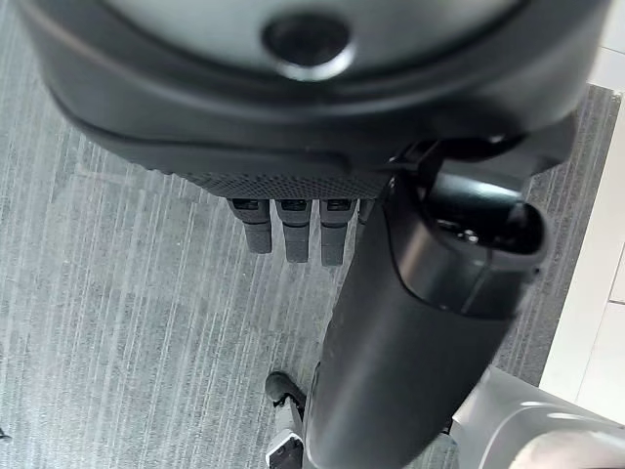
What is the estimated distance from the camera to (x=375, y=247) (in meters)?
0.062

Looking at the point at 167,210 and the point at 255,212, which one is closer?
the point at 255,212

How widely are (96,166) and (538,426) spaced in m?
0.721

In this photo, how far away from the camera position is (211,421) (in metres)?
0.600

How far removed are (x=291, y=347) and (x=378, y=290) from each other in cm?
56.9

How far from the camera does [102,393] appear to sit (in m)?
0.588

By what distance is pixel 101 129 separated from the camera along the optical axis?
0.050 m

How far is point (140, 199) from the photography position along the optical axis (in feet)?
1.839

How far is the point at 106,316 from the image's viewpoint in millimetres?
576

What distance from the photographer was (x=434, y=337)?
0.059 m

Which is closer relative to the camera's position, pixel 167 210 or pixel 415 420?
pixel 415 420

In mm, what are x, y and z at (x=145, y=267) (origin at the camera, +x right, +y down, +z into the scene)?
(-347, 37, 570)

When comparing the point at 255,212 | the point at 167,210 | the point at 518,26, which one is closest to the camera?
the point at 518,26

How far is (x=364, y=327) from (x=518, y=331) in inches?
26.26

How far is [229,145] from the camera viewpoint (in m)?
0.053

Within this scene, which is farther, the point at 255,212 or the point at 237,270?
the point at 237,270

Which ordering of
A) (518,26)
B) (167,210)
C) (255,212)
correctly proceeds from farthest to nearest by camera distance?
(167,210) → (255,212) → (518,26)

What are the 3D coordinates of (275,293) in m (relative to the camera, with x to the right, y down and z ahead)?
(-0.099, 0.090, 0.581)

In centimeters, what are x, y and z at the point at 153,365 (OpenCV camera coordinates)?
(-33.9, 23.2, 58.6)

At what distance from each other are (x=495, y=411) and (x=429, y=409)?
22.0cm

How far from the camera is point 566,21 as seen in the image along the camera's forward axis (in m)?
0.039

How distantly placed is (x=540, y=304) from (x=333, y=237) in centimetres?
63.0

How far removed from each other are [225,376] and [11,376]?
425 mm
